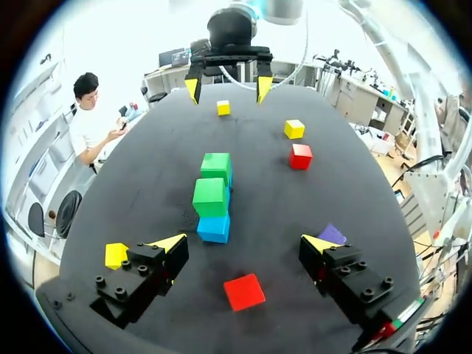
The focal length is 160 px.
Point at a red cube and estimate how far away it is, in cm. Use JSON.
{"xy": [300, 158], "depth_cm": 23.3}
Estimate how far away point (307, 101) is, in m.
0.466
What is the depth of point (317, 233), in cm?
17.7
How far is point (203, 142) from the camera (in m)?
0.305
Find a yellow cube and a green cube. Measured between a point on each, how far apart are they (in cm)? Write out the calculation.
Yellow cube: at (293, 129), depth ≈ 28.8 cm
Green cube: at (209, 202), depth ≈ 14.4 cm
Gap in the image plane ≈ 18.2 cm
Depth gap = 28.8 − 14.4 = 14.4 cm
Distance = √(gap in the image plane² + depth gap²) = √(18.2² + 14.4²) = 23.2 cm
